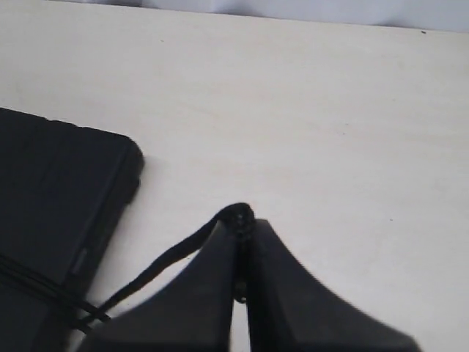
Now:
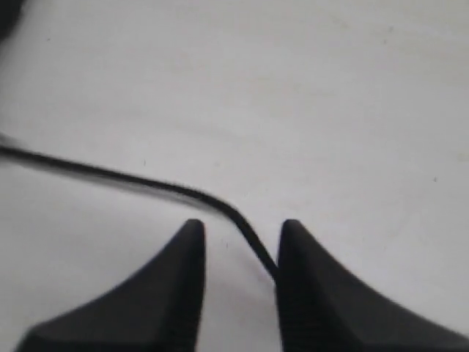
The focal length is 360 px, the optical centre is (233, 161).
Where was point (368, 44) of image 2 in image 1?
[331, 136]
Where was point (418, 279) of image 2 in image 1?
[392, 285]
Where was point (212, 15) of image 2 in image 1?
[227, 132]
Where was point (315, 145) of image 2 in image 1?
[310, 207]
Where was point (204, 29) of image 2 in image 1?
[224, 143]
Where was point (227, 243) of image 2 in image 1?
hidden
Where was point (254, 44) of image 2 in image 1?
[258, 147]
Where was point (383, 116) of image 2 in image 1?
[349, 181]
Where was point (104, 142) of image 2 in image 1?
[173, 228]
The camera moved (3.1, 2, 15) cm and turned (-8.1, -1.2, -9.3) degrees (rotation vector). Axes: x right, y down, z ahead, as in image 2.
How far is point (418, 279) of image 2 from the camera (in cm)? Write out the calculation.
Match in image 1: (392, 285)
Lens distortion: small
Without the rotation = (392, 285) rotated by (8.1, 1.2, 9.3) degrees = (377, 255)
Parallax in x = 377 − 418 = -41 px
Pixels from centre = 377 − 233 = 144 px
Depth = (focal length × move right − pixels from centre × move ahead) ÷ parallax = (360 × 3.1 − 144 × 15) ÷ (-41) = (1116 − 2160) ÷ (-41) = -1044 ÷ (-41) = 25.5 cm
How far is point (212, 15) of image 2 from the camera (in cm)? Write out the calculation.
Match in image 1: (227, 132)
Lens distortion: small
Without the rotation = (227, 132) rotated by (8.1, 1.2, 9.3) degrees = (244, 80)
Parallax in y = 80 − 15 = 65 px
Pixels from centre = 80 − 161 = -81 px
Depth = (focal length × move down − pixels from centre × move ahead) ÷ parallax = (360 × 2 − (-81) × 15) ÷ 65 = (720 − (-1215)) ÷ 65 = 1935 ÷ 65 = 29.8 cm
